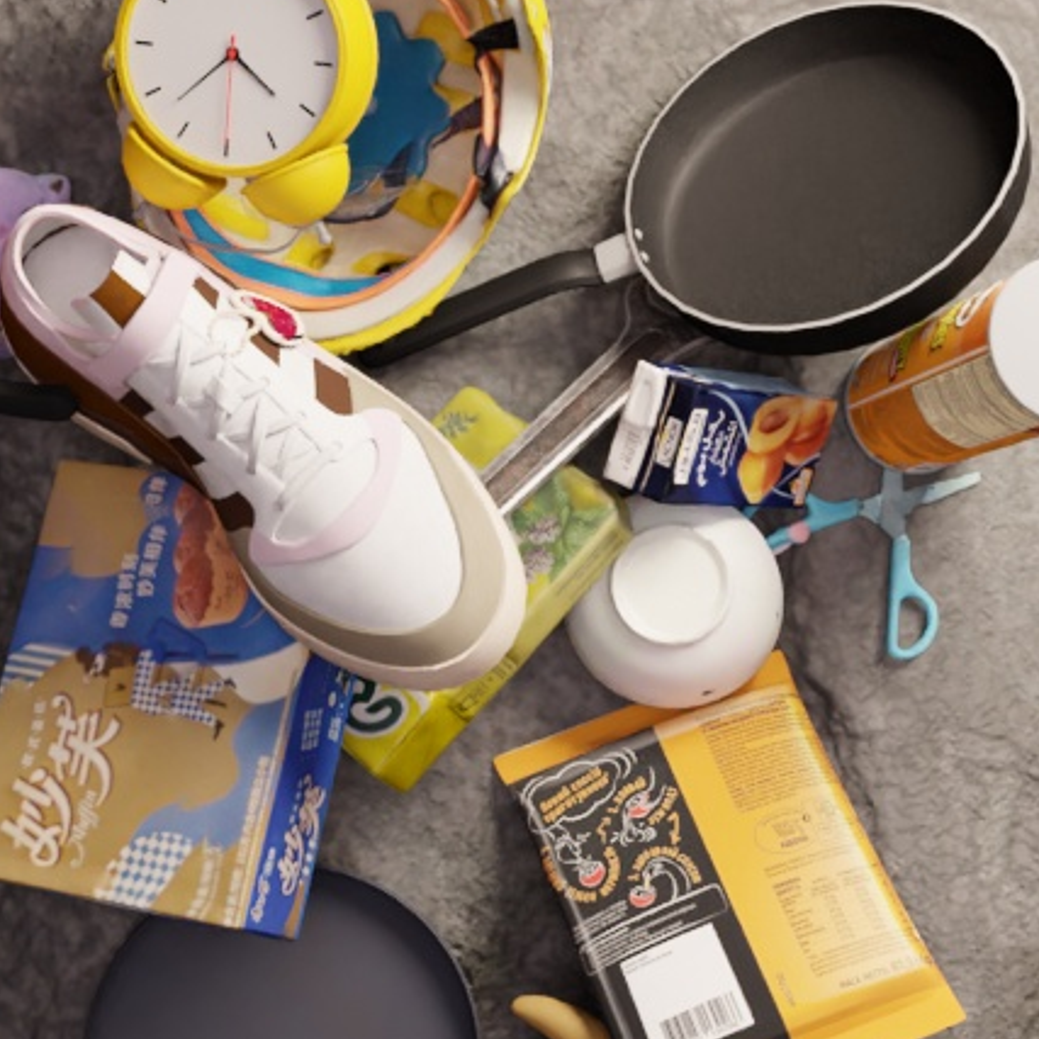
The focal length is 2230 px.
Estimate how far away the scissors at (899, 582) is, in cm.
117.3
